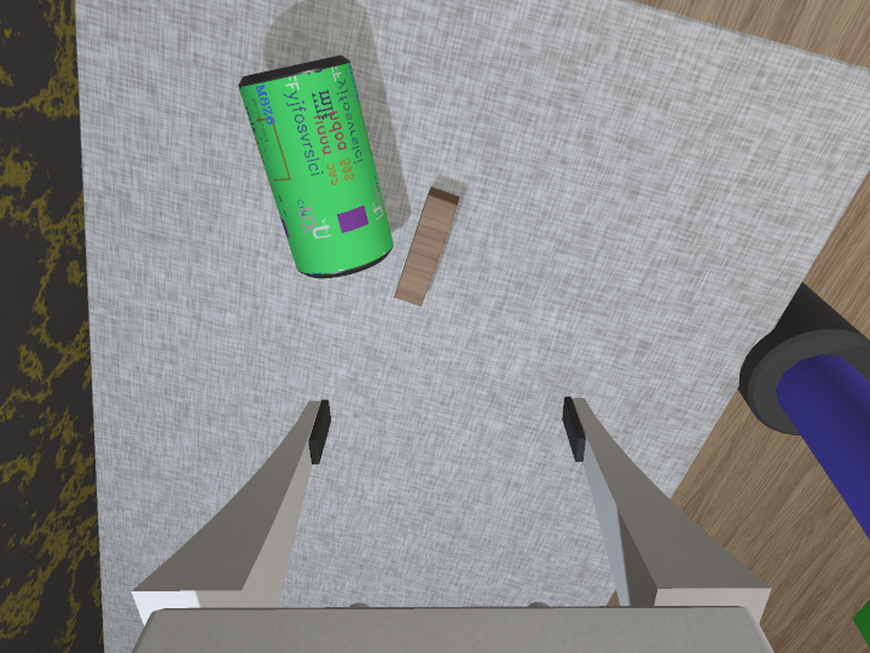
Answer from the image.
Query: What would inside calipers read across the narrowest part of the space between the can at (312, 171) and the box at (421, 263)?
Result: about 1.2 centimeters
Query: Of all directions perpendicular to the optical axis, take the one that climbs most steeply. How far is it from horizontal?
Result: about 28°
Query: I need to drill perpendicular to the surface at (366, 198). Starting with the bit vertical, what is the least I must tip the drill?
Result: about 60°
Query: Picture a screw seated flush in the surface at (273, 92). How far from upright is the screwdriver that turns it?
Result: about 6°
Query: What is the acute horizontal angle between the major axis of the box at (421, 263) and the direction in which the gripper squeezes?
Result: about 71°
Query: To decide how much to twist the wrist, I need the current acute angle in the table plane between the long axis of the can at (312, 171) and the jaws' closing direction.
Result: about 80°
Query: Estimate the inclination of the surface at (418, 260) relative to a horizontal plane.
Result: about 0°
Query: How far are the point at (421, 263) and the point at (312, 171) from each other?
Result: about 10.1 centimeters
